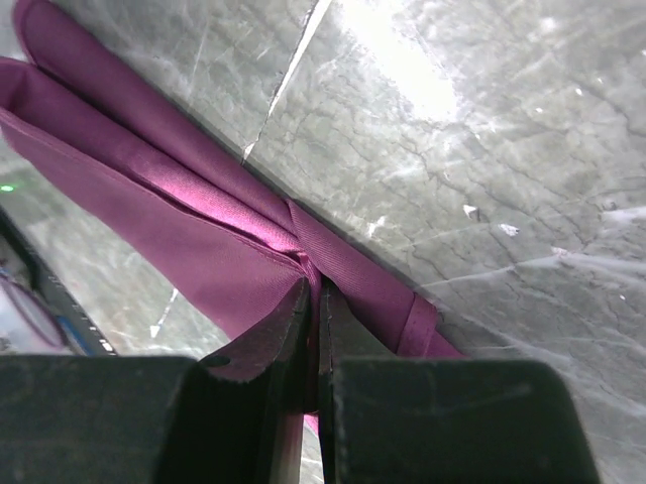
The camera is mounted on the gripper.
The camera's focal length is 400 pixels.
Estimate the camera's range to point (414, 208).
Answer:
about 12.0 cm
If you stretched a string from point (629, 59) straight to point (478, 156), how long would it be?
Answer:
about 3.5 cm
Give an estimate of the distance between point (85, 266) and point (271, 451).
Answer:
about 31.6 cm
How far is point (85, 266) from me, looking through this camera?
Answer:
about 31.6 cm
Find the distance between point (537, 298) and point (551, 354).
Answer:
about 1.9 cm
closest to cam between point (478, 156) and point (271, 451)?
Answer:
point (271, 451)
